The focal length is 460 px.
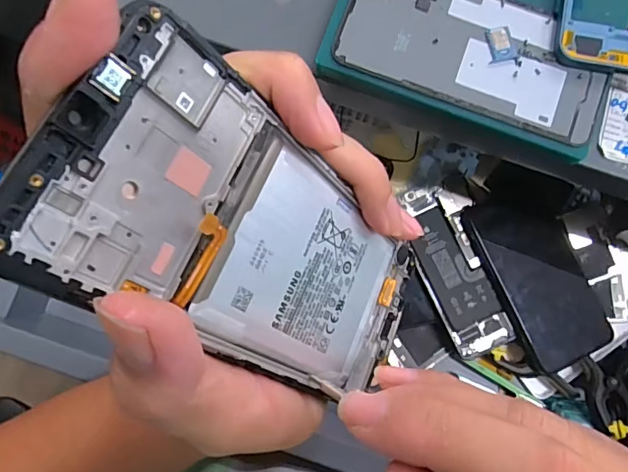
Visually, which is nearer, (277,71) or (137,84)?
(137,84)

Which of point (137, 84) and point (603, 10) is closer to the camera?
point (137, 84)

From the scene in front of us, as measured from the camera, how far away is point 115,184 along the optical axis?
0.11 m

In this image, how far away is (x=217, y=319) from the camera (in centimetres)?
13.5

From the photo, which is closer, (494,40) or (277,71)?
(277,71)

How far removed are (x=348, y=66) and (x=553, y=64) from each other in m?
0.12

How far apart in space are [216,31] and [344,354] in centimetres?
21.9

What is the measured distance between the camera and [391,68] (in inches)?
10.26

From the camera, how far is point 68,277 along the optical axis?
10.7 cm

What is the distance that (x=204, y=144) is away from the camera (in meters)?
0.13

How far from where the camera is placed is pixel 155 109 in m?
0.12

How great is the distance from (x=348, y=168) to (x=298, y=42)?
0.16 metres

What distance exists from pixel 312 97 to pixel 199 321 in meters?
0.07

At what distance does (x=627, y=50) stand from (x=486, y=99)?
0.08 m

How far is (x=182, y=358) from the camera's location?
0.11 m

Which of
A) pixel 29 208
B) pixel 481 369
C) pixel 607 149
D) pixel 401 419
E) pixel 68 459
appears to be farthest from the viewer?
pixel 481 369

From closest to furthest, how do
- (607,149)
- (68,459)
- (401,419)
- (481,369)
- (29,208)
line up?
(29,208) → (401,419) → (68,459) → (607,149) → (481,369)

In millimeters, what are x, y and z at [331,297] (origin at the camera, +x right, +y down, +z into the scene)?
(7, 23, 171)

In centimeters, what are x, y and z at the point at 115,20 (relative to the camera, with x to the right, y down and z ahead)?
(-4.3, -4.7, 10.2)

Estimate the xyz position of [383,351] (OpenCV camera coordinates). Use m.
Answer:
(0.031, 0.051, 0.205)

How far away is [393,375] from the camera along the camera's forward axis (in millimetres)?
167

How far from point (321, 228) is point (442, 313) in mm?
269

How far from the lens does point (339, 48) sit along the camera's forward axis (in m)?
0.26
